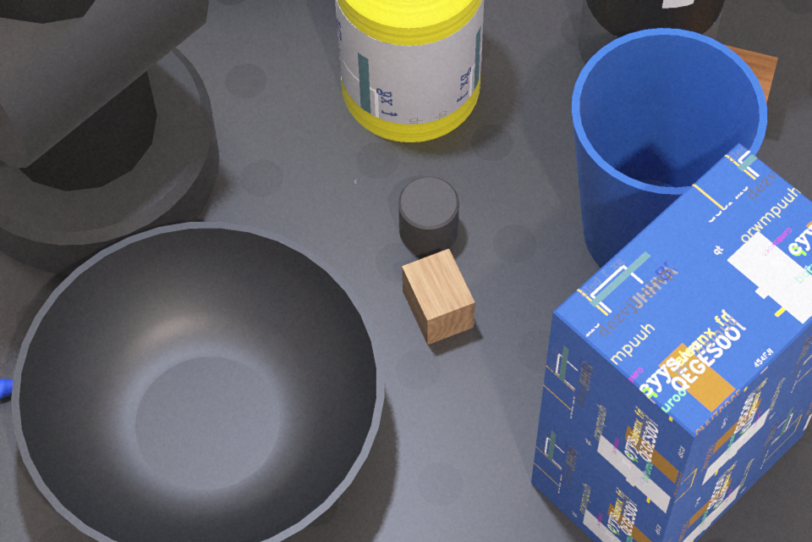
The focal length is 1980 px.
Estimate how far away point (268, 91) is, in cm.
87.3
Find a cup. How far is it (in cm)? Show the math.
Position in the image: (655, 127)
Edges: (577, 175), (740, 57)
Apparent size = √((740 − 577)² + (175 − 57)²) = 201 px
Actual size ≈ 7.7 cm
Distance = focal length × actual size ÷ apparent size = 1980 × 7.7 ÷ 201 = 75.9 cm
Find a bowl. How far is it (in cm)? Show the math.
Position in the image: (198, 388)
Edges: (13, 381), (383, 381)
Apparent size = 383 − 13 = 370 px
Actual size ≈ 14.3 cm
Distance = focal length × actual size ÷ apparent size = 1980 × 14.3 ÷ 370 = 76.5 cm
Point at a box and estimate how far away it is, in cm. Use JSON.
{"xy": [683, 362], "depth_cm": 64.0}
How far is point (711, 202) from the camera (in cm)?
66.7
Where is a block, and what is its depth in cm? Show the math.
Position in the image: (438, 296)
Edges: (421, 259), (455, 333)
Apparent size = √((455 − 421)² + (333 − 259)²) = 81 px
Actual size ≈ 3.4 cm
Distance = focal length × actual size ÷ apparent size = 1980 × 3.4 ÷ 81 = 83.1 cm
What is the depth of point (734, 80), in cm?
76.9
